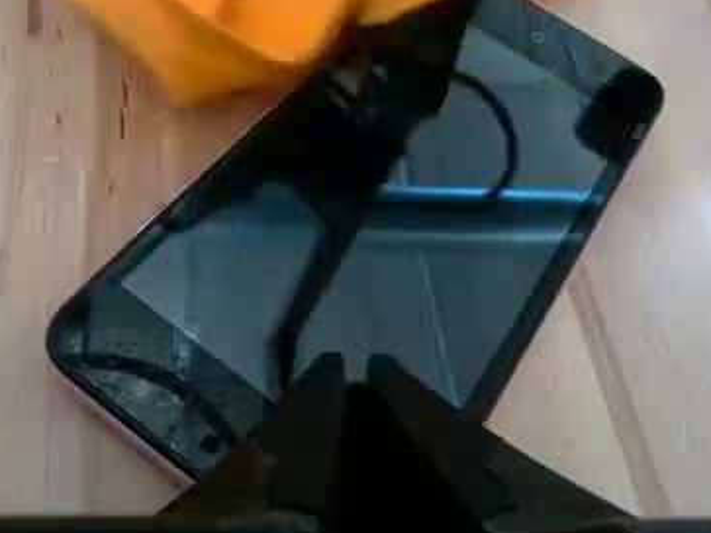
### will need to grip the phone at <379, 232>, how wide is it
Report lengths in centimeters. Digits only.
7.3

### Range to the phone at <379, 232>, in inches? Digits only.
5.1

